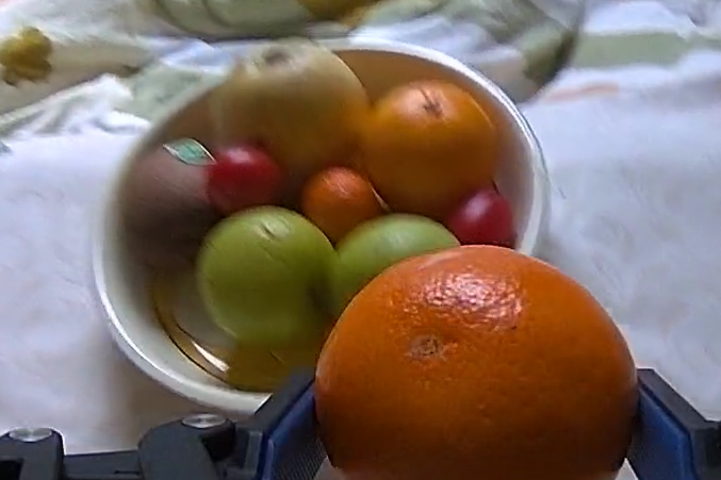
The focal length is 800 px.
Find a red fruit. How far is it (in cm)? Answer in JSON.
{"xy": [486, 216], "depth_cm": 31.4}
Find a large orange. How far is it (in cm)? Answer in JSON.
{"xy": [473, 379], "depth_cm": 11.2}
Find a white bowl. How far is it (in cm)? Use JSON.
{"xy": [379, 62], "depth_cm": 38.6}
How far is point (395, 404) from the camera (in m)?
0.11
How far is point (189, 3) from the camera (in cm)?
75.4
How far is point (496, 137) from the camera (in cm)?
34.5
